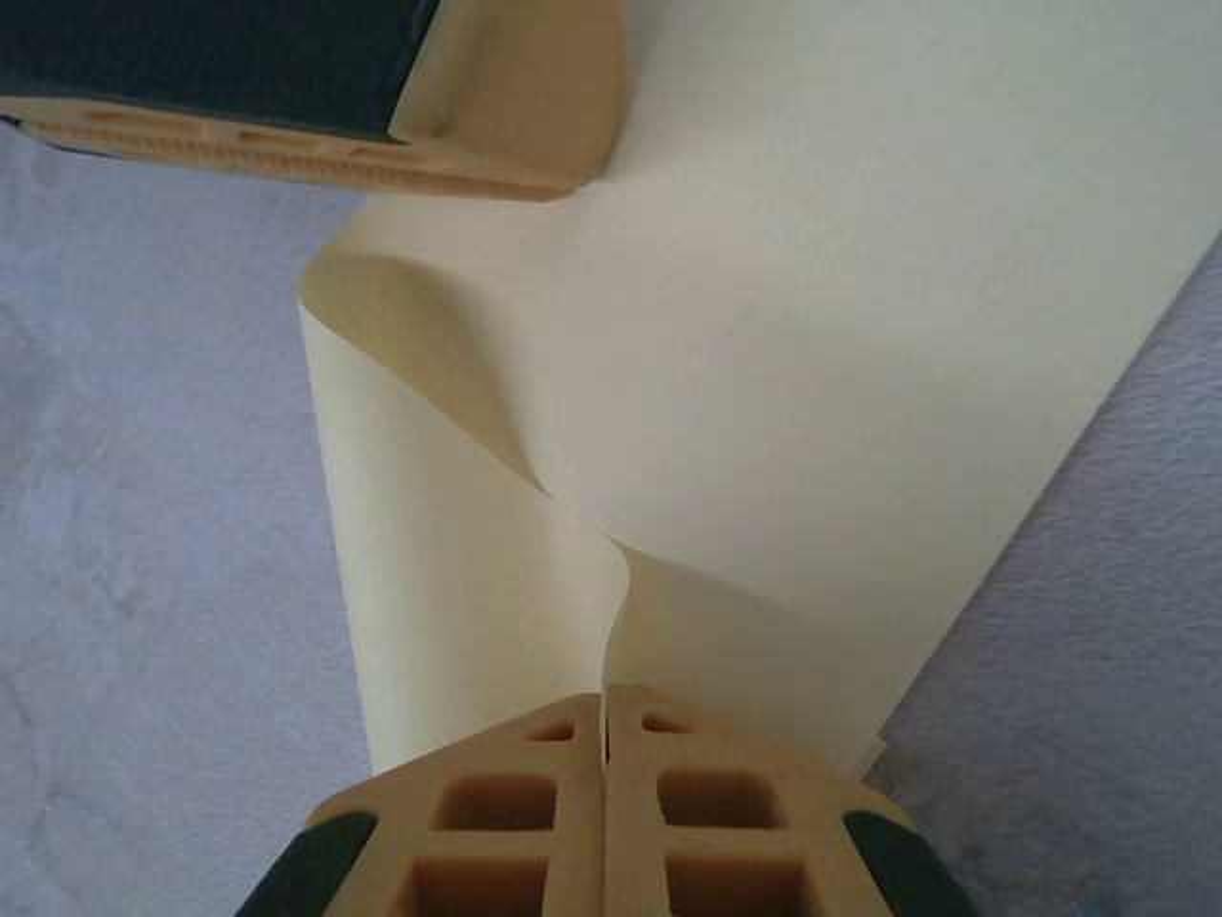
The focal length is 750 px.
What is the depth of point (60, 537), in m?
0.155
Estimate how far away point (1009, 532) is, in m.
0.078
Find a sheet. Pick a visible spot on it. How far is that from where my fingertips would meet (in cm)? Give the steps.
Where the fingertips would meet: at (612, 725), depth ~ 9.4 cm
Sheet: at (821, 344), depth ~ 8.7 cm
Ahead = object depth - fingertip depth = 8.7 - 9.4 = -0.7 cm
Right of the fingertips ~ 2.4 cm
Down from the fingertips ~ -4.7 cm
Straight-line distance = sqrt(ahead**2 + right**2 + down**2) = sqrt((-0.7)**2 + 2.4**2 + (-4.7)**2) = 5.3 cm
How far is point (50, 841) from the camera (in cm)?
15.1
